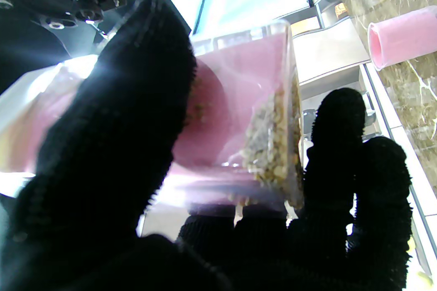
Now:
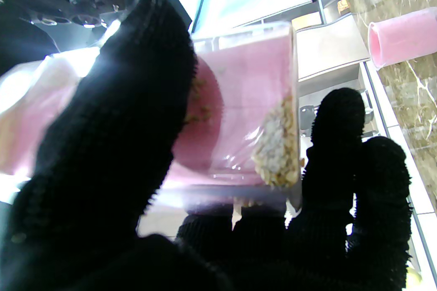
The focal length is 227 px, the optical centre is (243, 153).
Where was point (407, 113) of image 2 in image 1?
[410, 114]
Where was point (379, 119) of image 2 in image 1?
[381, 121]
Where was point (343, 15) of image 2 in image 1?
[341, 18]
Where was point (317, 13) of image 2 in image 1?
[315, 18]
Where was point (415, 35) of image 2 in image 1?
[416, 34]
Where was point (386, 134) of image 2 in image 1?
[389, 135]
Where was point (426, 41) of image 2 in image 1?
[427, 39]
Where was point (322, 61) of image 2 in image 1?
[322, 65]
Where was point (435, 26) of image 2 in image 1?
[435, 24]
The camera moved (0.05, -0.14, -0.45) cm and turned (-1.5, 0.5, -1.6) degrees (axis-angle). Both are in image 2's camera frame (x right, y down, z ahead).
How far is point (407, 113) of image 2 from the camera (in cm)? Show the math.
In image 1: (410, 114)
Lens distortion: small
Corrected for the turn = (410, 114) rotated by (1.5, -0.5, 1.6) degrees = (409, 113)
Parallax in x = 409 - 407 = 2 px, too small to triangulate
Estimated depth ≈ 46.8 cm
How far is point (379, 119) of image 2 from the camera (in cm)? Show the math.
In image 1: (381, 121)
Lens distortion: small
Corrected for the turn = (381, 121) rotated by (1.5, -0.5, 1.6) degrees = (380, 119)
Parallax in x = 380 - 379 = 1 px, too small to triangulate
Estimated depth ≈ 69.7 cm
